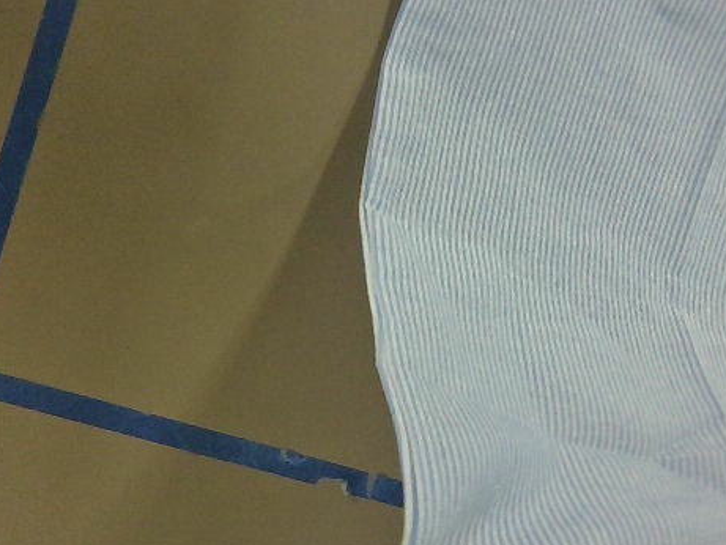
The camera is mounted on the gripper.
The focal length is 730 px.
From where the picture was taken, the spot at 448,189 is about 26 centimetres away.
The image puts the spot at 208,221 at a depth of 25 centimetres.
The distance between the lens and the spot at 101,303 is 25 centimetres.
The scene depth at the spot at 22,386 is 25 centimetres.
